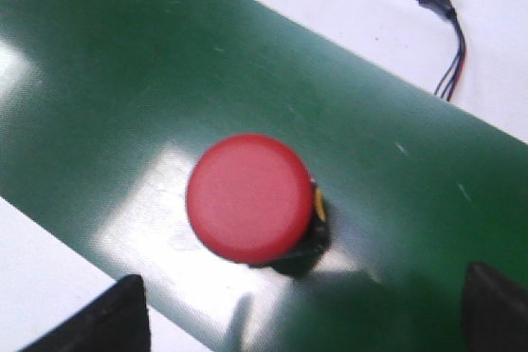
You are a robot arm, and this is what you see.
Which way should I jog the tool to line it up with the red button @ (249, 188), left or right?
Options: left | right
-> left
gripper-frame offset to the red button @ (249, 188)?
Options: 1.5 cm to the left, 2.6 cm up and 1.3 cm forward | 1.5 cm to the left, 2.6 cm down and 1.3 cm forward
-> 1.5 cm to the left, 2.6 cm up and 1.3 cm forward
